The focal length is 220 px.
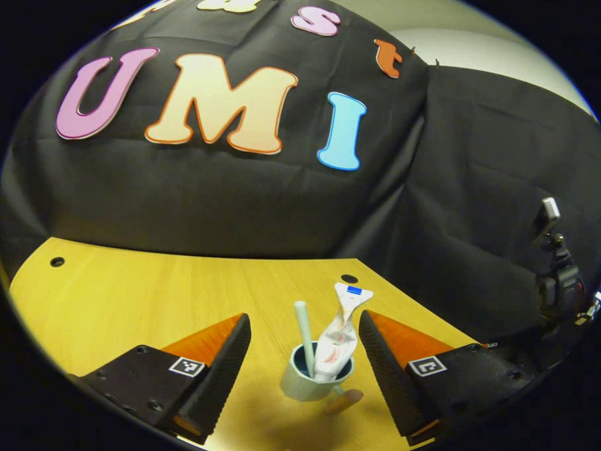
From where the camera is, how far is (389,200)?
0.82 metres

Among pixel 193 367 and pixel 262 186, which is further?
pixel 262 186

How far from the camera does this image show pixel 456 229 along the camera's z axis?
64.6 centimetres

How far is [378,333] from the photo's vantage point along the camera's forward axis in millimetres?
105

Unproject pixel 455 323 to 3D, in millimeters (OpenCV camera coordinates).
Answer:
(606, 442, 582)

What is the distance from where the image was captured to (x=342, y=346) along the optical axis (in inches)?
7.90

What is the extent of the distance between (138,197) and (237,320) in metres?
0.47

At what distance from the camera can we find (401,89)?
641 mm

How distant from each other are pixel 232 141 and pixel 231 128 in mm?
39

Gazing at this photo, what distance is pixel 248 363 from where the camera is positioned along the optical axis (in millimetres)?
260

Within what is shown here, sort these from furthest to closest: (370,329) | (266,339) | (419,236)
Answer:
(419,236)
(266,339)
(370,329)

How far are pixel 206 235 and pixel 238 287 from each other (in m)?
0.19

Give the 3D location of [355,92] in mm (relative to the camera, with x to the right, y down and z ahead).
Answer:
(178, -502, 557)

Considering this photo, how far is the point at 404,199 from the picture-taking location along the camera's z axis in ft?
2.75

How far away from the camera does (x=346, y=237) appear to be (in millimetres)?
801

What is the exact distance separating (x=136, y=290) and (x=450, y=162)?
1.10 metres

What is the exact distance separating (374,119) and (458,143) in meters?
0.38

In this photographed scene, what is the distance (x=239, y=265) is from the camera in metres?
0.56

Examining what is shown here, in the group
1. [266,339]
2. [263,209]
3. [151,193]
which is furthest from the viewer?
[263,209]

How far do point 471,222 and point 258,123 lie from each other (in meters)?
0.80

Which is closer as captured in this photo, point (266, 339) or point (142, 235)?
point (266, 339)

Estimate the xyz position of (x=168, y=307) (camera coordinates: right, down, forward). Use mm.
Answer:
(-256, 179, 323)

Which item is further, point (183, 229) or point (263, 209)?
point (263, 209)
